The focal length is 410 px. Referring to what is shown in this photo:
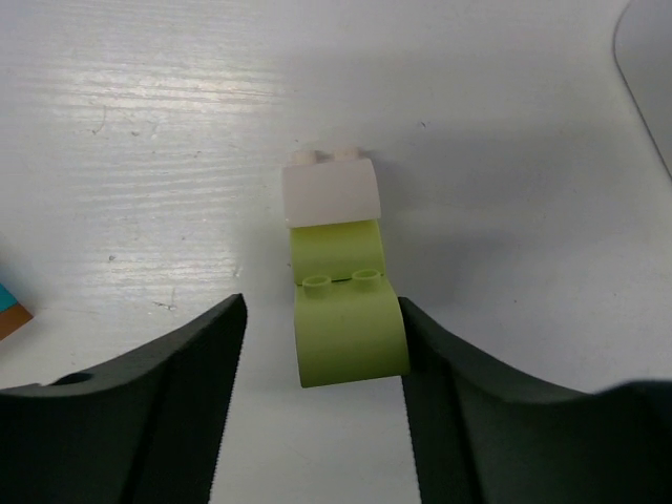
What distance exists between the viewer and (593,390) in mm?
215

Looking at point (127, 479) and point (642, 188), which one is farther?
point (642, 188)

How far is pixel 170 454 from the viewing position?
0.285 ft

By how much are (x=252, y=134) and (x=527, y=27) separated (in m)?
0.12

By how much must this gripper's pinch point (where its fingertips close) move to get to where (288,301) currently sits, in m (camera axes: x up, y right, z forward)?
(-0.004, -0.016, 0.043)

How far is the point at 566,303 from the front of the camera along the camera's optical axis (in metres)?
0.20

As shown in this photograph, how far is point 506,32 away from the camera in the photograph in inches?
6.53

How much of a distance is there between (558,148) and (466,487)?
0.518 ft

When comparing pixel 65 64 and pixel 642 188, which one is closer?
pixel 65 64

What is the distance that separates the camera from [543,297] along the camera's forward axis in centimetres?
19.9

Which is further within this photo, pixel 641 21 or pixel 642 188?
pixel 642 188

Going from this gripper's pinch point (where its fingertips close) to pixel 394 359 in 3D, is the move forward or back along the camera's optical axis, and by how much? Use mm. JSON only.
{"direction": "back", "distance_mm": 33}

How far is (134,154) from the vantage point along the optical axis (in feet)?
0.56

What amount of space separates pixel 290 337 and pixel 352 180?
0.09 metres

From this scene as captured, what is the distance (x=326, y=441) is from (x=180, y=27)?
0.20m

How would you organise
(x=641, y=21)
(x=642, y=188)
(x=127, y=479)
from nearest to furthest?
(x=127, y=479) < (x=641, y=21) < (x=642, y=188)

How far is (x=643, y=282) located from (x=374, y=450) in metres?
0.16

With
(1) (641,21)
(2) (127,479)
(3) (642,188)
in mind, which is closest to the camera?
(2) (127,479)

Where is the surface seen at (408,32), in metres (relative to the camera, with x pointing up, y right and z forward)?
(0.090, 0.030, 0.164)

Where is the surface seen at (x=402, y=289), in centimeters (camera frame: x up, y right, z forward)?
(-1.6, 3.2, 19.4)

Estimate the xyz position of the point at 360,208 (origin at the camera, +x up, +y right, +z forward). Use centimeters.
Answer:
(1.6, 0.9, 13.9)

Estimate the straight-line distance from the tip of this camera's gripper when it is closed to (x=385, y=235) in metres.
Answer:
0.05

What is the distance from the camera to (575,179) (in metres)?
0.18

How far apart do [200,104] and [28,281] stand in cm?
11.2

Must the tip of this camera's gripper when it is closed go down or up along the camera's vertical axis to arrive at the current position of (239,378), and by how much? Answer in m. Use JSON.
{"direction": "down", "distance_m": 0.043}

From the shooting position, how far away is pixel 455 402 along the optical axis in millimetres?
77

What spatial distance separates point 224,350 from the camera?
0.13 m
